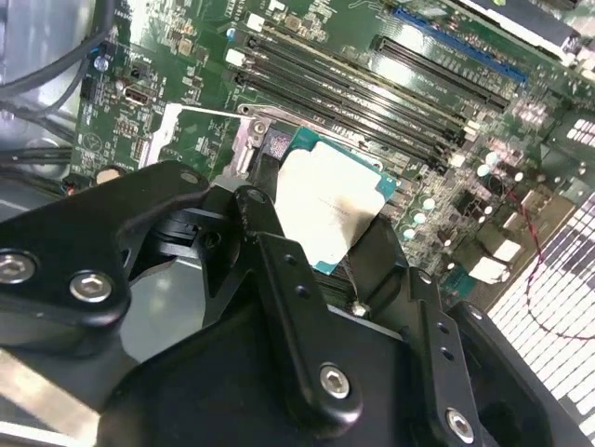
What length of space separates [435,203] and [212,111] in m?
0.17

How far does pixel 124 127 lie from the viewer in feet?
0.78

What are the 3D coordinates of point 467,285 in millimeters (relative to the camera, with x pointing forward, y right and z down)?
(293, 137, 51)

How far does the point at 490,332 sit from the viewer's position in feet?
0.35

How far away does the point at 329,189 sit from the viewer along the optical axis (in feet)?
0.47

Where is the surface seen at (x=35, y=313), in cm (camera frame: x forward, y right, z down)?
(5.4, -3.9, 1.4)

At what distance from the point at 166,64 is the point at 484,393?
227mm

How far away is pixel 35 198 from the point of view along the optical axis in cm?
26.7

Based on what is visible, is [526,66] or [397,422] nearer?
[397,422]

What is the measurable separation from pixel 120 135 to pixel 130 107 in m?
0.02

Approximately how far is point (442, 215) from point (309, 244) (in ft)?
0.52

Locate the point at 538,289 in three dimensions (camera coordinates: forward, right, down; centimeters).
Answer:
(23.7, 15.8, 4.4)

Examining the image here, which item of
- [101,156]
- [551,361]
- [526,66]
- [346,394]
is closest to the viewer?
[346,394]

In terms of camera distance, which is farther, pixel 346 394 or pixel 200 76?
pixel 200 76

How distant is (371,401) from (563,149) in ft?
0.79

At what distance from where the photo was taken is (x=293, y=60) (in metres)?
0.22

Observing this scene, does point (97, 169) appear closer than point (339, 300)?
Yes

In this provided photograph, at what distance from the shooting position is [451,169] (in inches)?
9.30

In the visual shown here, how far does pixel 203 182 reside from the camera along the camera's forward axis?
0.10 metres

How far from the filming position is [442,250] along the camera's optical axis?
0.29 meters

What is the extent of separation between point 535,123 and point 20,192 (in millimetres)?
365

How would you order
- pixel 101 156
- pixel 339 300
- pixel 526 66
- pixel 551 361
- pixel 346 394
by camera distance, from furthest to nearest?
pixel 339 300 → pixel 101 156 → pixel 551 361 → pixel 526 66 → pixel 346 394

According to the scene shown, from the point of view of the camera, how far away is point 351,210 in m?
0.15
